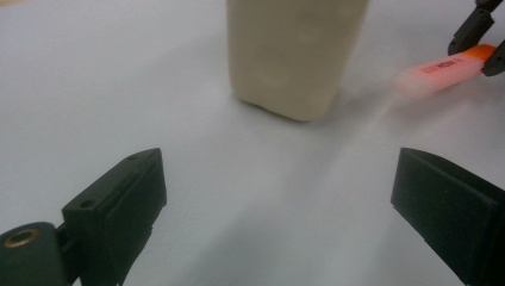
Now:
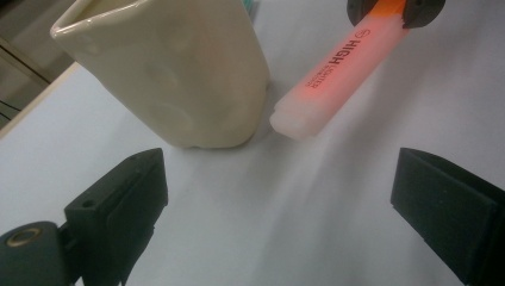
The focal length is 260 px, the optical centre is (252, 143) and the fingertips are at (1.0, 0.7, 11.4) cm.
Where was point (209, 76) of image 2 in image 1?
[338, 47]
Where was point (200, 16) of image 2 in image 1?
out of view
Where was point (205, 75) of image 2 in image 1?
[337, 45]
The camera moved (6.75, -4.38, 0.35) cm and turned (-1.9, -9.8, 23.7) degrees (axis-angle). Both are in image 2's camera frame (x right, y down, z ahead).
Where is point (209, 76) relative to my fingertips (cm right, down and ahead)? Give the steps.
Same point in image 1: (338, 47)
Lens distortion: small
Without the rotation = (338, 47) rotated by (1.9, 9.8, -23.7) degrees = (338, -7)
Parallax in x = 338 - 209 = 129 px
Pixels from centre = 338 - 252 = 86 px
Depth = (focal length · move right - pixels from centre · move ahead) / parallax = (260 · 6.75 - 86 · 0.35) / 129 = (1755 - 30.1) / 129 = 1724.9 / 129 = 13.4 cm
Right of the camera = (x - centre x) · depth / focal length = (209 - 252) · 13.4 / 260 = -2.2 cm
Down from the camera = (y - centre y) · depth / focal length = (76 - 143) · 13.4 / 260 = -3.5 cm
Offset = (right, down, depth) - fingertips = (-2.2, -3.5, 13.4) - (1.0, 0.7, 11.4) = (-3.2, -4.2, 2.0) cm
Between the fingers? no
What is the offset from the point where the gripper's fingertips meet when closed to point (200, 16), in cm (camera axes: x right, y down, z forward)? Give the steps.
Same point in image 1: out of view, so can't triangulate
Estimated depth ≈ 12.0 cm
Right of the camera = (x - centre x) · depth / focal length = (200 - 252) · 12.0 / 260 = -2.4 cm
Down from the camera = (y - centre y) · depth / focal length = (16 - 143) · 12.0 / 260 = -5.9 cm
Offset = (right, down, depth) - fingertips = (-2.4, -5.9, 12.0) - (1.0, 0.7, 11.4) = (-3.4, -6.6, 0.6) cm
Between the fingers? no
